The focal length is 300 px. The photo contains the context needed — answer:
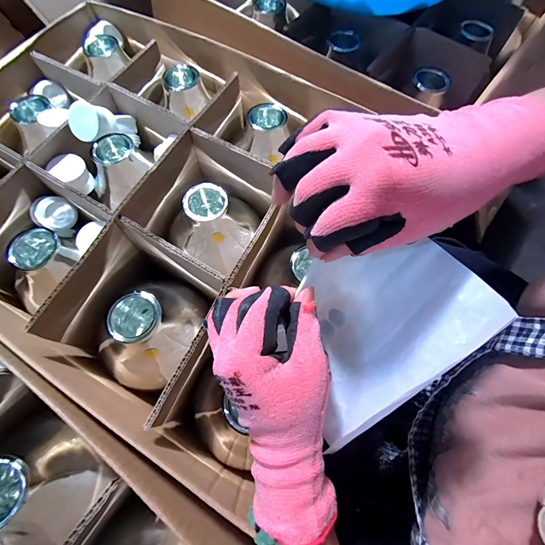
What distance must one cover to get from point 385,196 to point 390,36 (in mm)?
485

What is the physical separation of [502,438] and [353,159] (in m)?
0.219

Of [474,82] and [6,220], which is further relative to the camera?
[474,82]

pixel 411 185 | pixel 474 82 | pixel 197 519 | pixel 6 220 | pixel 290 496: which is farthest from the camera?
pixel 474 82

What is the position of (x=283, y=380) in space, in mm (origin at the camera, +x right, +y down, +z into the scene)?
(6, 63, 175)

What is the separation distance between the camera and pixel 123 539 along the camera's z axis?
10.89 inches

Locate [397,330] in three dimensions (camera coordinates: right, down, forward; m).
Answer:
(0.086, 0.040, 0.206)

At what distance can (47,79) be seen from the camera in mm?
445

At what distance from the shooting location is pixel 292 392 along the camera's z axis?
17.3 centimetres

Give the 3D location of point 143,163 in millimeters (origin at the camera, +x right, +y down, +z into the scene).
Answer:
(-172, -146, 400)

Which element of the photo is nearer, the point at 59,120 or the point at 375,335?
the point at 375,335

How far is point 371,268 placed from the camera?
215 millimetres

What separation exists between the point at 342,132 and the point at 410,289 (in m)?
0.110

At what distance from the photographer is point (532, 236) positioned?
707 millimetres

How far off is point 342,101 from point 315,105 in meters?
0.042

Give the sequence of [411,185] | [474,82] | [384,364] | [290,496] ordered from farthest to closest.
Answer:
[474,82] → [384,364] → [290,496] → [411,185]

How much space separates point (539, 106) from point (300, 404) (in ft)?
0.689

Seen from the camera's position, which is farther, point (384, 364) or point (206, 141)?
point (206, 141)

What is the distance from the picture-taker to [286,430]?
0.575ft

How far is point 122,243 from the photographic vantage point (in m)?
0.348

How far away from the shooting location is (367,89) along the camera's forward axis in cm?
39.1

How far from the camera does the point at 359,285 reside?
221 millimetres

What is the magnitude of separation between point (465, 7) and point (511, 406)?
63.3 centimetres
